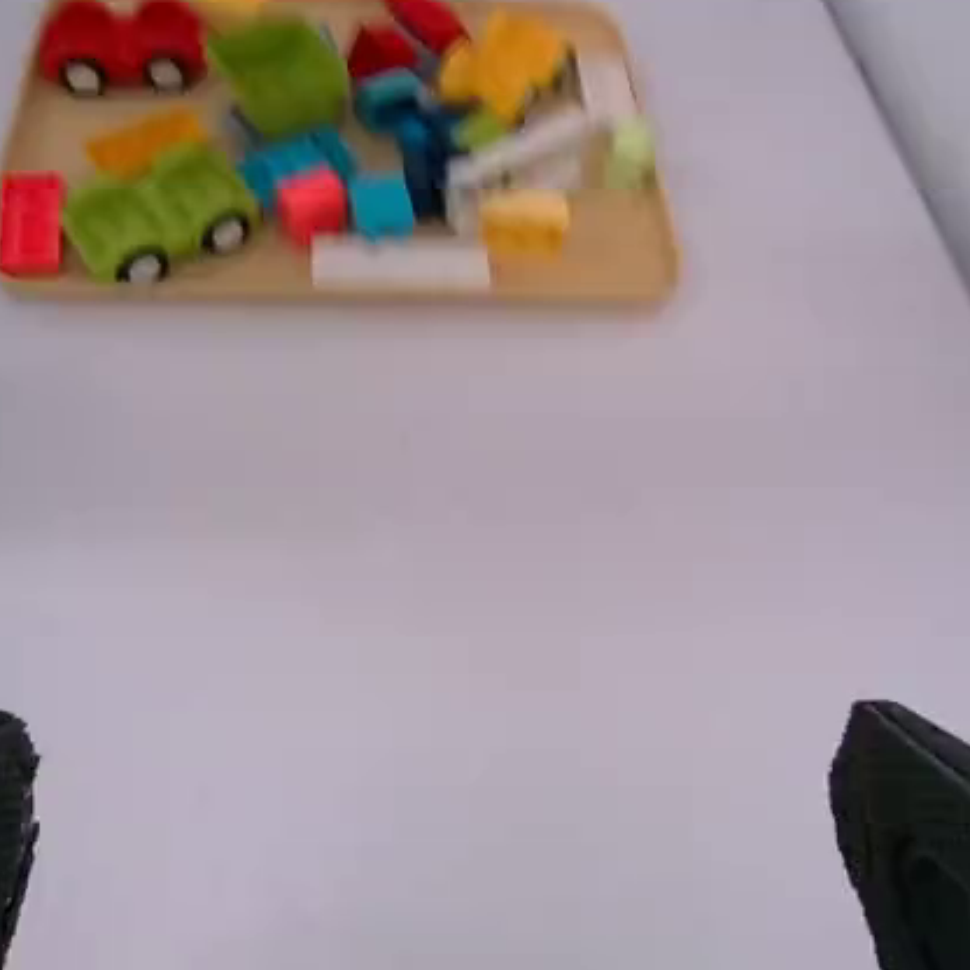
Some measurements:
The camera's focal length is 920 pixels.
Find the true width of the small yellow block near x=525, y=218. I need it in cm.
roughly 4.8cm
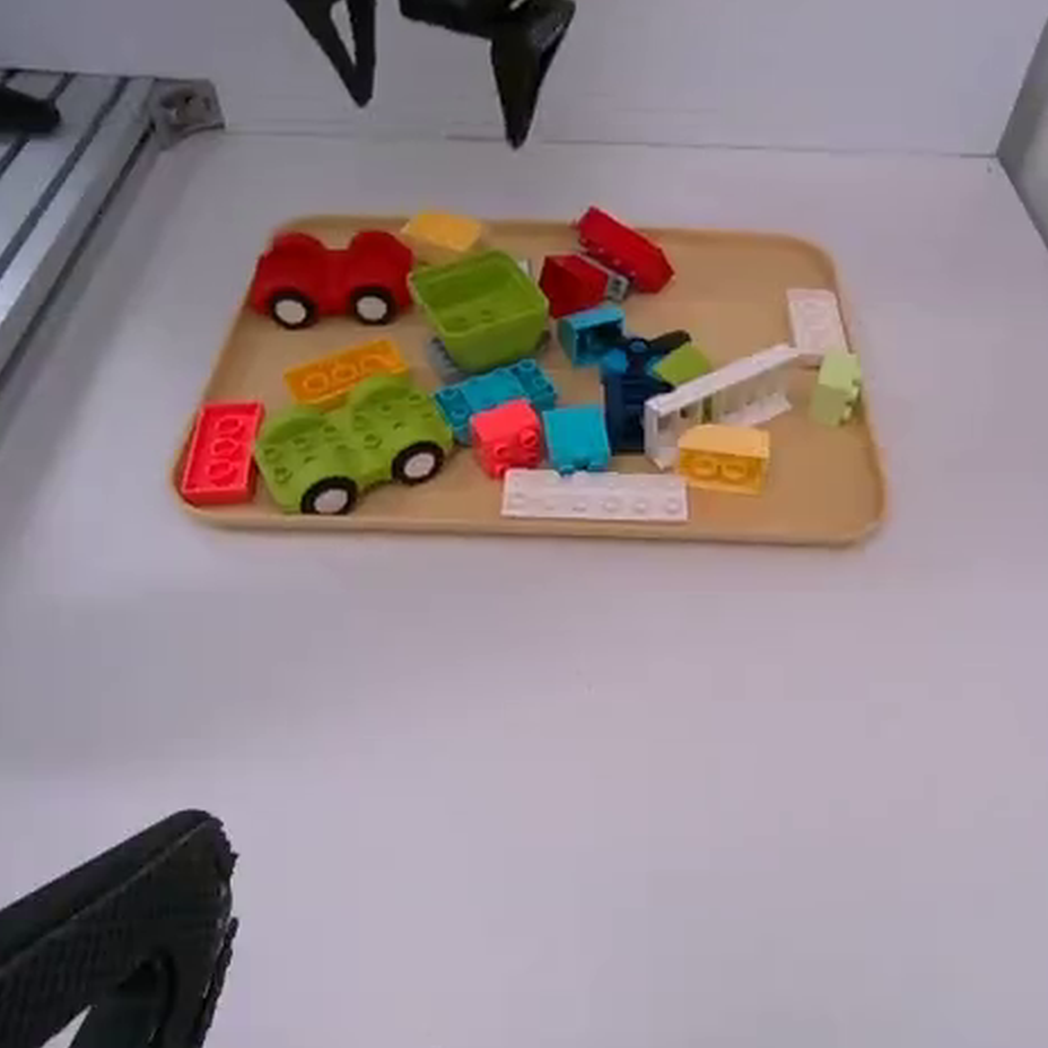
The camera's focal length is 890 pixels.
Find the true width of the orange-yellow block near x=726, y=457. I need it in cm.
roughly 4.8cm
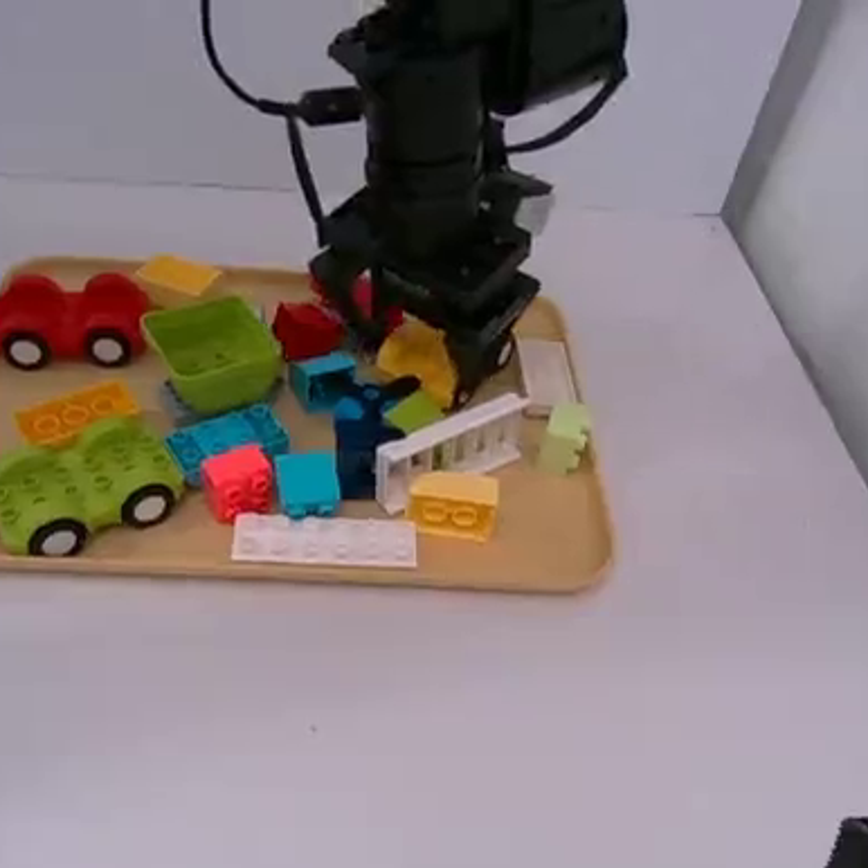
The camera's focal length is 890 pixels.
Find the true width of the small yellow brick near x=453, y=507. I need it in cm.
roughly 4.8cm
